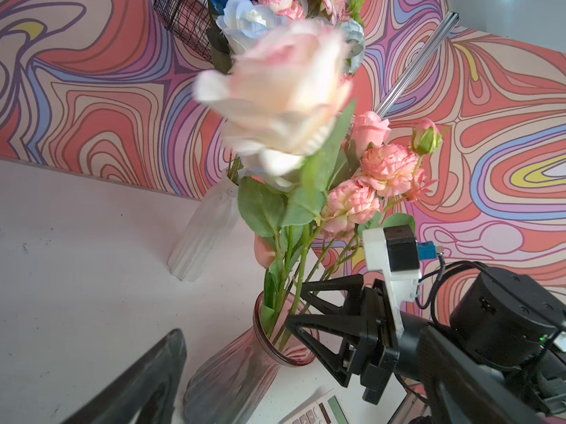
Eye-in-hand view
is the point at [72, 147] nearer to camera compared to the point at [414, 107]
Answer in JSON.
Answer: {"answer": true}
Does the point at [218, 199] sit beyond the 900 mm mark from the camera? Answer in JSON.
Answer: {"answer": false}
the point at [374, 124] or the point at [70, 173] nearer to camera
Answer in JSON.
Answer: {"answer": "point at [374, 124]"}
